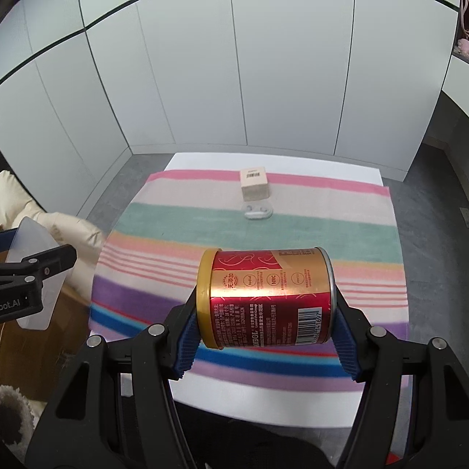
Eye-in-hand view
[request] i wonder if the small beige box is wider than 1 inch
Reply YES or NO.
[reply] YES
[request] Checking: how far is the striped cloth from my camera right now, in inches? Reply in plain English.
[reply] The range from the camera to the striped cloth is 17.3 inches.
[request] Range to the small beige box, in inches? Reply in plain English.
[reply] Seen from the camera, the small beige box lies at a depth of 16.7 inches.
